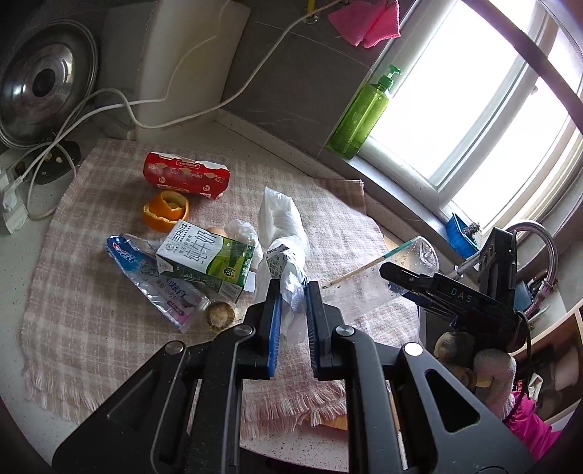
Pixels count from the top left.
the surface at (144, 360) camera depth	17.7 cm
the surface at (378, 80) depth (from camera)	44.1 cm
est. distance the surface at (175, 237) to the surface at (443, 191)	73.1 cm
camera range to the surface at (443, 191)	59.7 cm
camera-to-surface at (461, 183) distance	55.5 cm
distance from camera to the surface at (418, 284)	18.8 cm
